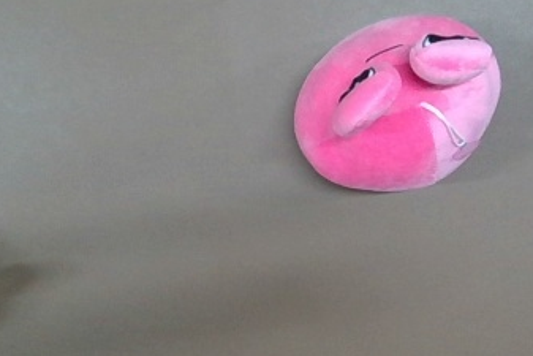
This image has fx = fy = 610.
| camera-to-toy at (394, 106) distance | 0.489 metres |
| true width of the toy at (394, 106) | 0.179 metres |
